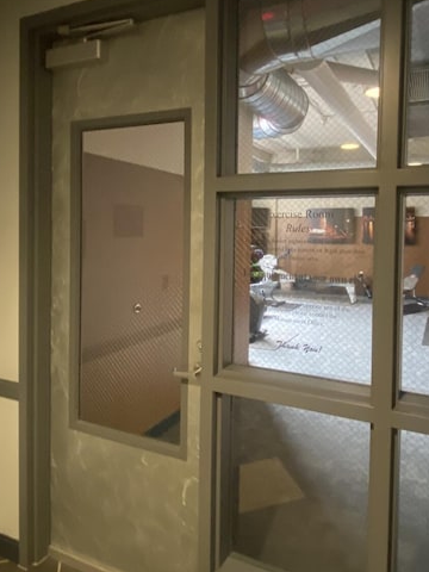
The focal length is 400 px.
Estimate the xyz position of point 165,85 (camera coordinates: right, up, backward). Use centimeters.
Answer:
(-22, 92, -175)

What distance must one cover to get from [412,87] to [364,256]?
66 centimetres

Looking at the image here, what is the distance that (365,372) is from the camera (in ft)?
4.88

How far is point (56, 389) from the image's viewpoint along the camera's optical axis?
2.27m

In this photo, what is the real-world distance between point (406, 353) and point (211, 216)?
0.91 metres

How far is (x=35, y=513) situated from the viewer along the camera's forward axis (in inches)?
90.2

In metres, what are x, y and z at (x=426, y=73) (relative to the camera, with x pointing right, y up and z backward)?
(0.83, 0.84, -1.39)

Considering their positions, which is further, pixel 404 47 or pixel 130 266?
pixel 130 266

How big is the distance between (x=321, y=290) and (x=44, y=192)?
4.88 ft

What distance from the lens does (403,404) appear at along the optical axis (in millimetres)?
1337

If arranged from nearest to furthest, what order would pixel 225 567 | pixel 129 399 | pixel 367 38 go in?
1. pixel 367 38
2. pixel 225 567
3. pixel 129 399

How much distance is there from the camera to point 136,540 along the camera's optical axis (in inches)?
82.3

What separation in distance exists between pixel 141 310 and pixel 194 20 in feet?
4.40

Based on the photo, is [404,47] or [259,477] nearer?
[404,47]

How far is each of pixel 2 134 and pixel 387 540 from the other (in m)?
2.46

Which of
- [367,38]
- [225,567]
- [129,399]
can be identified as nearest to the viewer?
[367,38]

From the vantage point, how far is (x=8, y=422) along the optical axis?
230 cm

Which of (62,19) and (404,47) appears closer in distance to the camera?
(404,47)

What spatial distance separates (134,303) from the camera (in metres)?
2.02

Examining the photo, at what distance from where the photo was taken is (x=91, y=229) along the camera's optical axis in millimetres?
2081

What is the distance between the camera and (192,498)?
190 cm

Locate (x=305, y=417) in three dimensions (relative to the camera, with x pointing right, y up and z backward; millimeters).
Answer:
(399, -544, -1724)

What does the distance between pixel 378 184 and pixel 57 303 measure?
170cm
